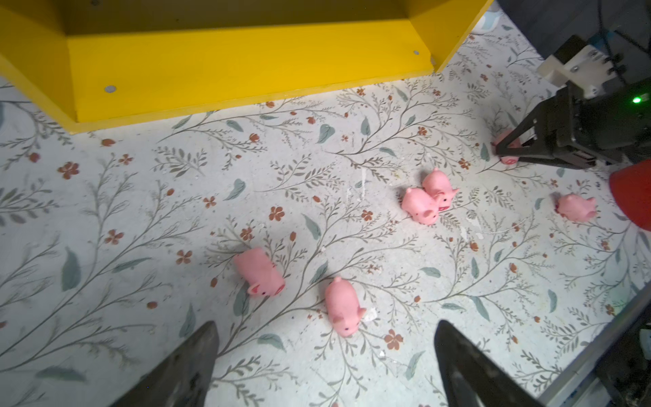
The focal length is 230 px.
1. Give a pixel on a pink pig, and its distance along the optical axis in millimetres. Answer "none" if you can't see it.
(341, 310), 203 mm
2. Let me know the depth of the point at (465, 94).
393 mm
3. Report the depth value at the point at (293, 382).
197 mm
